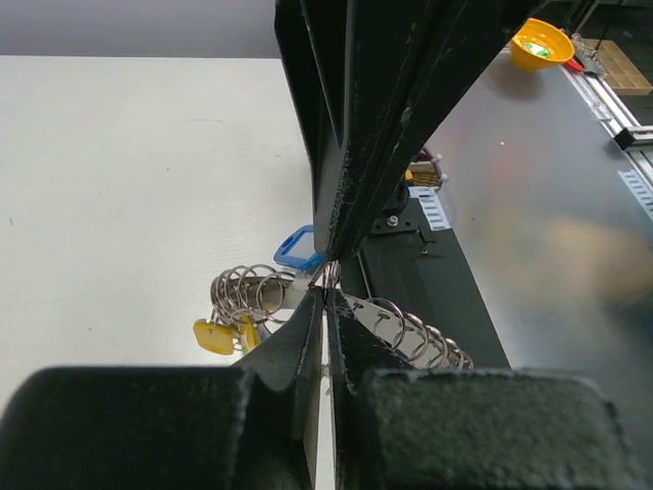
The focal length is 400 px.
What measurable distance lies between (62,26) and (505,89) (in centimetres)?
71.7

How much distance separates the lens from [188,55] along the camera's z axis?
65.7cm

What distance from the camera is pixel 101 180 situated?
0.473 m

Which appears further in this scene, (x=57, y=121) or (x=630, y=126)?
(x=630, y=126)

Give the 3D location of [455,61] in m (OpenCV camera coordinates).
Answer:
(0.029, -0.043, 0.090)

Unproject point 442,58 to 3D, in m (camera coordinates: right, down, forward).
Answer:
(0.025, -0.043, 0.089)

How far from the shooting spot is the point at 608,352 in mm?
469

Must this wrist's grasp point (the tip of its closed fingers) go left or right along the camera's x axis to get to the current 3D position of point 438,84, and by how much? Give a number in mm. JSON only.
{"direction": "right", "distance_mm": 27}

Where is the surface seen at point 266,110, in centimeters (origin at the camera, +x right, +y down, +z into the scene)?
(-9.1, -20.3, 57.7)

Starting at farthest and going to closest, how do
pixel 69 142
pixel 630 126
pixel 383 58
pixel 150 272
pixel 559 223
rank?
pixel 630 126
pixel 559 223
pixel 69 142
pixel 150 272
pixel 383 58

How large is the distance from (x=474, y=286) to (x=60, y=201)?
0.491m

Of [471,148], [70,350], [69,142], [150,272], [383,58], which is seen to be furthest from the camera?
[471,148]

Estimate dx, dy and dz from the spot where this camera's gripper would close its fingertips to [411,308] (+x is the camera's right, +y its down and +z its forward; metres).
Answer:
(0.094, 0.047, 0.303)

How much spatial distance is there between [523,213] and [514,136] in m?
0.159

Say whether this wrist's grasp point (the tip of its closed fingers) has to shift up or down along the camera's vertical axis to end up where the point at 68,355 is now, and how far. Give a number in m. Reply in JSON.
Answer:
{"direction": "down", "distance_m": 0.080}

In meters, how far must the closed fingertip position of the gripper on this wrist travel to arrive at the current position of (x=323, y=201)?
0.042

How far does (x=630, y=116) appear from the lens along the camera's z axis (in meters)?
0.722

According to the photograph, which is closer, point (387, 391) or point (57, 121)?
point (387, 391)

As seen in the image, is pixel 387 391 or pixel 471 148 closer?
pixel 387 391

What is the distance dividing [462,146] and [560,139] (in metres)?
0.189

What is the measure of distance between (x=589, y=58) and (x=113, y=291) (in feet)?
3.111

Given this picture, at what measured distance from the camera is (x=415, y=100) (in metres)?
0.095

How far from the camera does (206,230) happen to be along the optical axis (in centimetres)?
46.2

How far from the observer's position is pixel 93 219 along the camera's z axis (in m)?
0.444

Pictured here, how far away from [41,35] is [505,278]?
0.742m

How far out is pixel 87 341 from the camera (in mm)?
379

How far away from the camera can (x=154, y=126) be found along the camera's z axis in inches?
20.80
